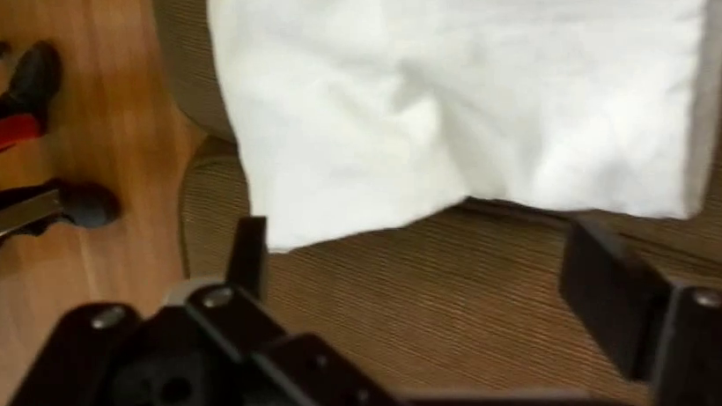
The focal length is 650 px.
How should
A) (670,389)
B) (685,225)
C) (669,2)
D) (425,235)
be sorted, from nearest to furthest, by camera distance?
(670,389), (669,2), (685,225), (425,235)

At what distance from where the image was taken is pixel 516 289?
43.0 centimetres

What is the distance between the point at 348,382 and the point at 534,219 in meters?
0.334

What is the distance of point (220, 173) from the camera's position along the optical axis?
1.756ft

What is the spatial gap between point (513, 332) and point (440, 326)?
0.169 ft

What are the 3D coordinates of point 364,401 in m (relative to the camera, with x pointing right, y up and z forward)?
(0.000, -0.026, 0.087)

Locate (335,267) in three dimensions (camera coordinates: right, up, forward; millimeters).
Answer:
(-20, -49, 497)

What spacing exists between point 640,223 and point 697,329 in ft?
0.941

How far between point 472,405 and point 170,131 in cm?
108.9

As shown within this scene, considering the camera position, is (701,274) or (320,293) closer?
(701,274)

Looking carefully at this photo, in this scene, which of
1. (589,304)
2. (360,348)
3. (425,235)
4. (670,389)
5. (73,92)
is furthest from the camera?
(73,92)

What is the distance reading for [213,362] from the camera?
0.362ft

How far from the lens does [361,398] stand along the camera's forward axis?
0.087m

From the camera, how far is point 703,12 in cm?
28.4

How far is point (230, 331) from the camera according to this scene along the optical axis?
108 mm

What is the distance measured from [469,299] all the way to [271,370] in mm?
370

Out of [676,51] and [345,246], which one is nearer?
[676,51]

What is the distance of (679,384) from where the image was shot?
0.310 ft

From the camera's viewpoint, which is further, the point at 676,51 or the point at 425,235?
the point at 425,235

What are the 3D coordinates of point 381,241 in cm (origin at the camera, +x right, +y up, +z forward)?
(1.4, -2.8, 47.0)

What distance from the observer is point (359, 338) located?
511 millimetres

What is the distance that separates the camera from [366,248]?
47.8 centimetres

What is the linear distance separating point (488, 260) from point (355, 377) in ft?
1.156
